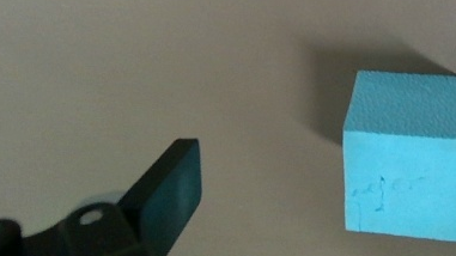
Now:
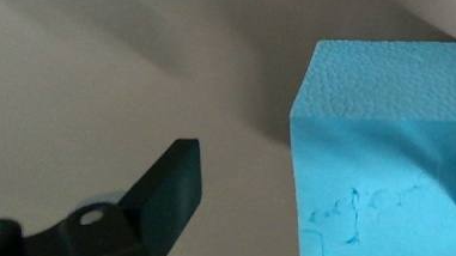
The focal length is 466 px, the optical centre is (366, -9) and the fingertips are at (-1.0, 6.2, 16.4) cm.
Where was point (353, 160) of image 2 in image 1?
[381, 159]
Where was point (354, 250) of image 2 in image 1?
[381, 215]
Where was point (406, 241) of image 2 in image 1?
[415, 211]
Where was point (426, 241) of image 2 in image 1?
[428, 211]
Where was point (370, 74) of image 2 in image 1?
[394, 101]
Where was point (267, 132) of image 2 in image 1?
[325, 134]
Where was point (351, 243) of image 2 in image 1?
[378, 211]
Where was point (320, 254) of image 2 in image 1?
[358, 216]
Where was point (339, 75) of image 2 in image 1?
[373, 101]
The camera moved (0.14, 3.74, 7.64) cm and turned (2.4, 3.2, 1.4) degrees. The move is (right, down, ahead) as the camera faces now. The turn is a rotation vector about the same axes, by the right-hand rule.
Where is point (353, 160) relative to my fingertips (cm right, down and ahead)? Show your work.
Same point in image 1: (381, 159)
Lens distortion: small
With the camera's turn undone = (381, 159) rotated by (-2.4, -3.2, -1.4) degrees = (359, 181)
Shift in y = 181 - 160 = 21 px
Pixels from centre = 181 - (-9) = 190 px
Depth = (focal length × move down - pixels from centre × move ahead) / shift = (466 × 3.74 - 190 × 7.64) / 21 = (1742.84 - 1451.6) / 21 = 291.24 / 21 = 13.9 cm
Right of the camera = (x - centre x) × depth / focal length = (353 - 366) × 13.9 / 466 = -0.4 cm
Down from the camera = (y - centre y) × depth / focal length = (160 - (-9)) × 13.9 / 466 = 5.0 cm
From the fingertips = (right, down, depth) - fingertips = (-0.4, 5.0, 13.9) - (-1.0, 6.2, 16.4) = (0.6, -1.2, -2.5) cm
Would the fingertips close on that exact spot? maybe
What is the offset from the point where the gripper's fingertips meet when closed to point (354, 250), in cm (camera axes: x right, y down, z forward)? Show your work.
Same point in image 1: (381, 215)
Lens distortion: small, but the shift is too small to rely on once the turn is undone
Estimated depth ≈ 14.8 cm
Right of the camera = (x - centre x) × depth / focal length = (354 - 366) × 14.8 / 466 = -0.4 cm
Down from the camera = (y - centre y) × depth / focal length = (250 - (-9)) × 14.8 / 466 = 8.2 cm
From the fingertips = (right, down, depth) - fingertips = (-0.4, 8.2, 14.8) - (-1.0, 6.2, 16.4) = (0.6, 2.0, -1.6) cm
Would the fingertips close on that exact spot? no
